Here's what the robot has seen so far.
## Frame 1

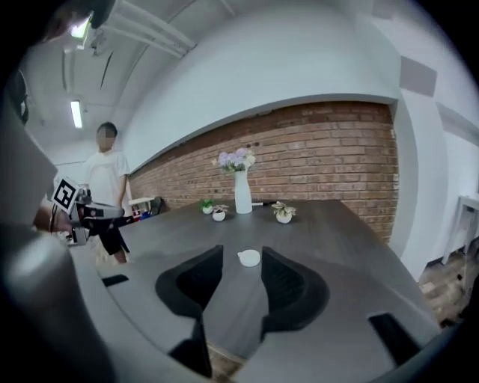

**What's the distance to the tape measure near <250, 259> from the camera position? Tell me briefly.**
The tape measure near <250, 259> sits about 24.6 centimeters away.

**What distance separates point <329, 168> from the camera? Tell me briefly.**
It's roughly 61.9 centimeters from the lens.

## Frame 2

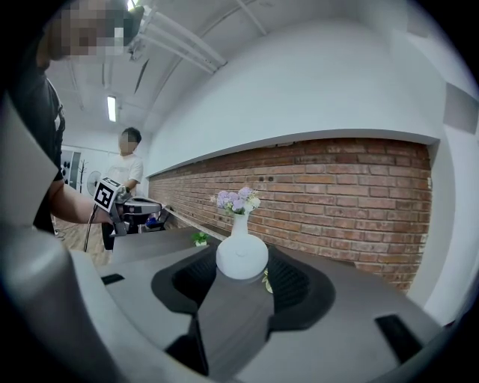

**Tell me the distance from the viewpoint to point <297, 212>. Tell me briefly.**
Somewhere near 62.6 centimeters.

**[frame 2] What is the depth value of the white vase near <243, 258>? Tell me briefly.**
9.2 centimeters, roughly.

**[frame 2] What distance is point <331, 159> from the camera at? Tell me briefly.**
Depth: 52.0 centimeters.

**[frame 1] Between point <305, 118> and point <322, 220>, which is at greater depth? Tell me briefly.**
Farther: point <305, 118>

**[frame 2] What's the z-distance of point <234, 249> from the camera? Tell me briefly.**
That's 9.5 centimeters.

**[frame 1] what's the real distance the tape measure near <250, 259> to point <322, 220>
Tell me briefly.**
roughly 35.7 centimeters

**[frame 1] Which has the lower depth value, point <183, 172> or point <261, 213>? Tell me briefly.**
Point <261, 213> is closer to the camera.

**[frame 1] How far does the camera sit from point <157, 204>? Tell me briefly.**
About 157.1 centimeters from the camera.

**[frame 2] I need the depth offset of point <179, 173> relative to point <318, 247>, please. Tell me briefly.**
The gap is 109.4 centimeters.

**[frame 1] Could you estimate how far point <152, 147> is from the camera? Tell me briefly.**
About 134.8 centimeters from the camera.

